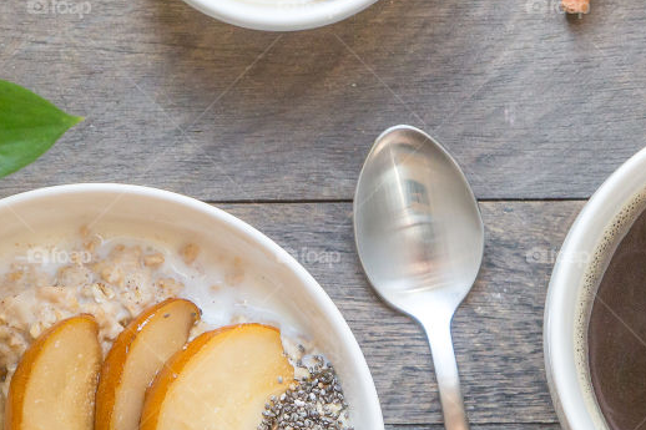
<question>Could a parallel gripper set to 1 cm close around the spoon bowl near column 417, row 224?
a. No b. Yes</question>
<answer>a</answer>
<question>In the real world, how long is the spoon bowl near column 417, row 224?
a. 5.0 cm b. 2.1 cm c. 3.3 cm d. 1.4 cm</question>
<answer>a</answer>
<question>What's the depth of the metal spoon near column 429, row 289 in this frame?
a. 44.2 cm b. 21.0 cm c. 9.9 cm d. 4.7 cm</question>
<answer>a</answer>
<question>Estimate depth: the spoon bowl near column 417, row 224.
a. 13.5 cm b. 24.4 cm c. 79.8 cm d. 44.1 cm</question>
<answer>d</answer>
